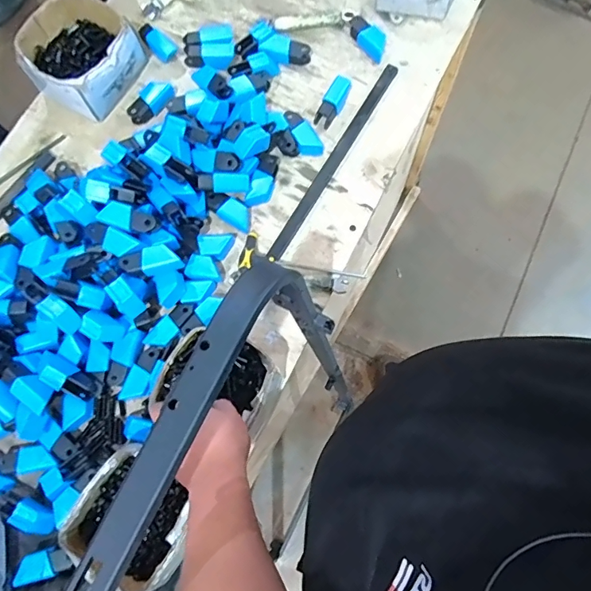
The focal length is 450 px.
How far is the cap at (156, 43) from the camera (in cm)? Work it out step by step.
Endpoints: (140, 27), (175, 58)
Physical span ~ 8.0 cm
Span in the image = sqrt((175 - 140)**2 + (58 - 27)**2) = 47 px
Distance from the camera = focal length * physical span / span in the image = 450 * 8.0 / 47 = 76.6 cm
